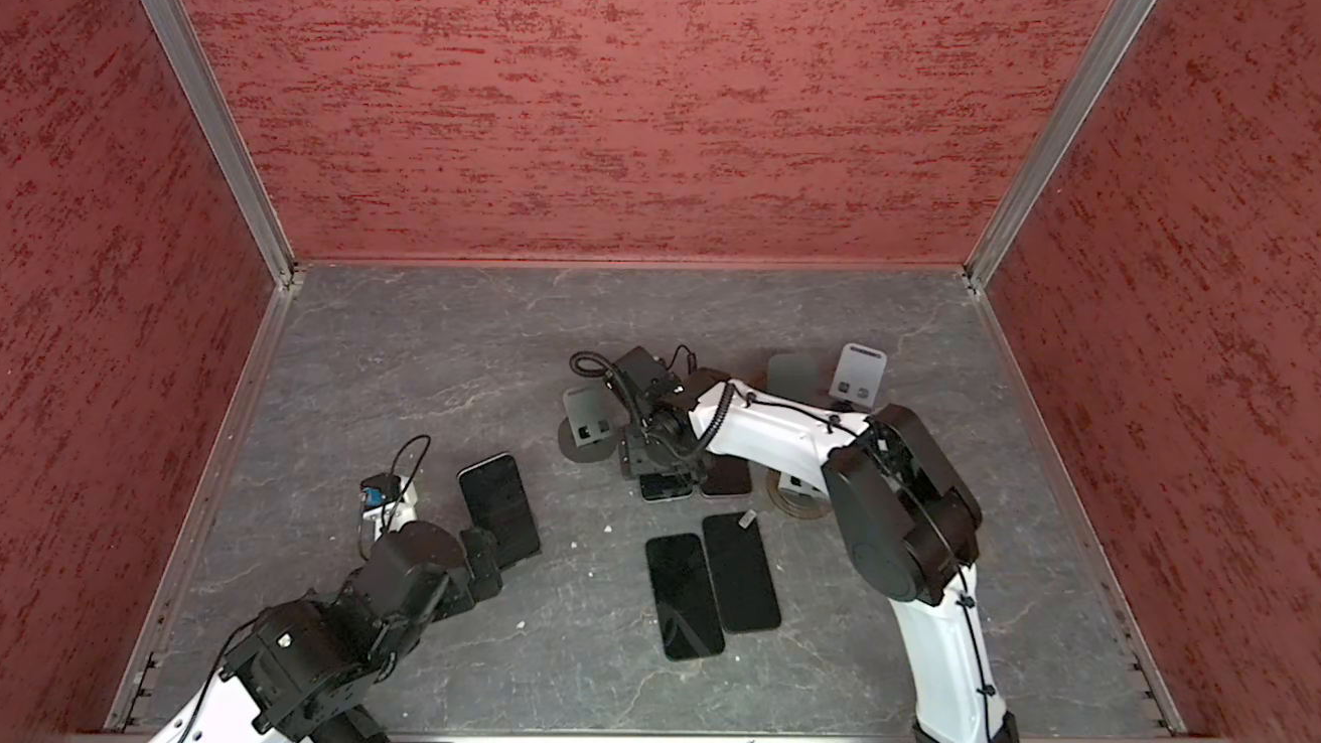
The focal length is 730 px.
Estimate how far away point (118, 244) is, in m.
0.851
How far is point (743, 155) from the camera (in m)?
1.086
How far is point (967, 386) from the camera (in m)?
1.088
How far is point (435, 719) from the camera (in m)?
0.798
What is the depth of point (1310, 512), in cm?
69.2
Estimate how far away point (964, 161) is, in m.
1.115
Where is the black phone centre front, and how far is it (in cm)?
(741, 565), 90.3 cm
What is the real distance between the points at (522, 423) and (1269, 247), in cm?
86.9
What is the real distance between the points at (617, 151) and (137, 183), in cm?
62.6
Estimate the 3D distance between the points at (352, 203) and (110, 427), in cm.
49.0
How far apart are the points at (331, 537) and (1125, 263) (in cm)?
107.7
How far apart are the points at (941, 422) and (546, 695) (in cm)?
66.0
